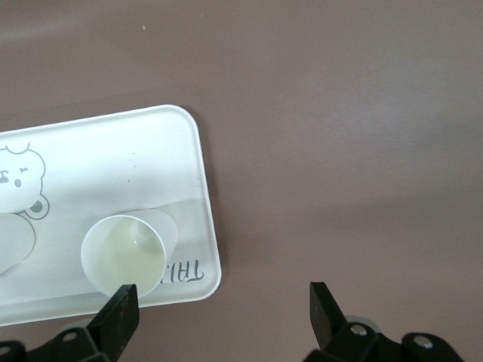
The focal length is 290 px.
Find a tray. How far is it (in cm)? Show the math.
Location: (96, 167)
Edges: (29, 222), (208, 199)
Size in pixels = √((208 − 29)² + (222 − 199)²) = 180 px
True size ≈ 21.5 cm
Distance from the camera = focal length × true size / size in pixels = 290 × 21.5 / 180 = 34.6 cm
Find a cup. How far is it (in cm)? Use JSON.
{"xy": [128, 248], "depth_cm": 33.7}
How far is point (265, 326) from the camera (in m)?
0.346
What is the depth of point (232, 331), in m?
0.348
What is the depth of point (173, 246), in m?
0.306
